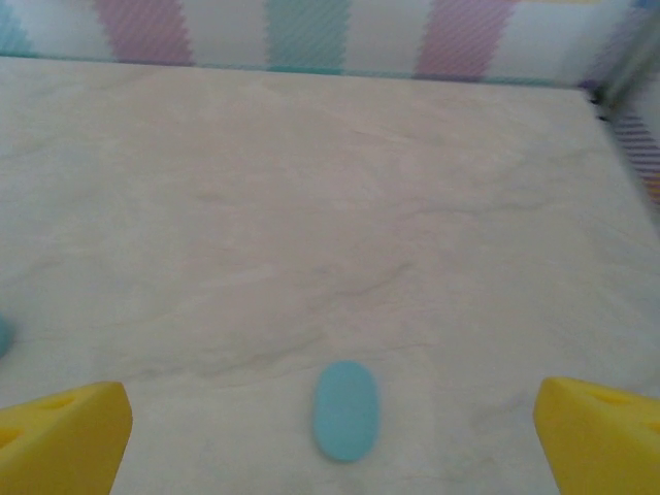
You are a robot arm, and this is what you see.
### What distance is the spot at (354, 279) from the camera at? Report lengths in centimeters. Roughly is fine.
33 cm

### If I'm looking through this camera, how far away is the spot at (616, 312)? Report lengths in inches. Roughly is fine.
13 in

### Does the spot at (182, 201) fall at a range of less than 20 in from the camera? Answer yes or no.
yes

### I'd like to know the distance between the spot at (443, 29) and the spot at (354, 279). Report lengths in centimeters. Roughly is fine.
31 cm

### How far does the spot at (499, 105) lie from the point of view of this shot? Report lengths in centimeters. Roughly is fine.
46 cm

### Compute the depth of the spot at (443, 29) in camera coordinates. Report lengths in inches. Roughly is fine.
18 in

